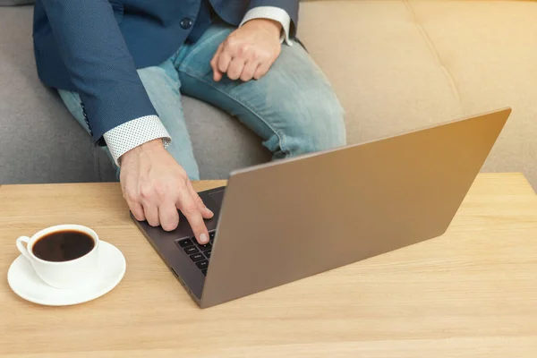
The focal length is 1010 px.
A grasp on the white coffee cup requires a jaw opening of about 0.09 m.
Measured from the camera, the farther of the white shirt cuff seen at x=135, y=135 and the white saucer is the white shirt cuff.
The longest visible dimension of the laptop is 0.44 m.
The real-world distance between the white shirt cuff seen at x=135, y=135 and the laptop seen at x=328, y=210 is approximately 0.34 m.
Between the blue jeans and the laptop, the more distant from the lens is the blue jeans.
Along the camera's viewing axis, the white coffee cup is 1.15 m out.
